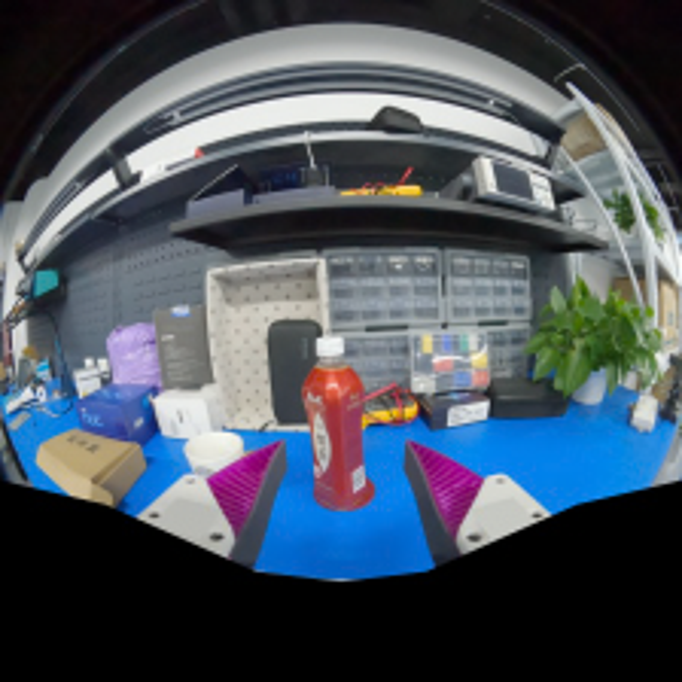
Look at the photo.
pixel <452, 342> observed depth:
22.8 inches.
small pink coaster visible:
No.
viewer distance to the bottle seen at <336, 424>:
10.6 inches.
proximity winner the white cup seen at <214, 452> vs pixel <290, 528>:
Pixel <290, 528>.
